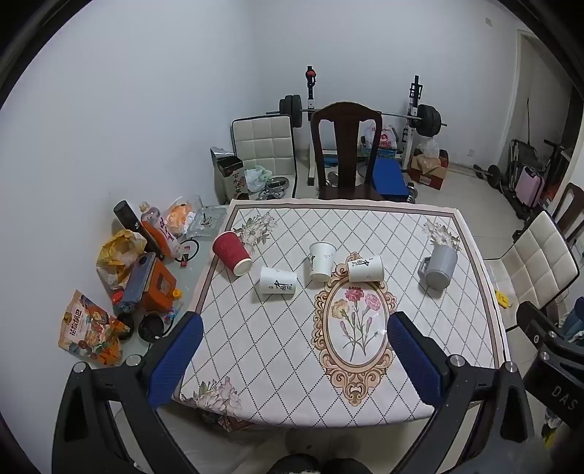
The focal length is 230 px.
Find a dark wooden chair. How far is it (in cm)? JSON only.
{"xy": [345, 153], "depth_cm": 122.9}
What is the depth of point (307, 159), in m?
2.42
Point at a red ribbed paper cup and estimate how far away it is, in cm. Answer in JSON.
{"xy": [231, 252], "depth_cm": 59.4}
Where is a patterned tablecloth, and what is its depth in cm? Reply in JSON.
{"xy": [277, 350], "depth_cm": 48.0}
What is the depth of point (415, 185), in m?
2.00
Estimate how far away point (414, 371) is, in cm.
8.1
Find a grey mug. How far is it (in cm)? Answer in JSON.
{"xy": [440, 267], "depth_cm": 49.0}
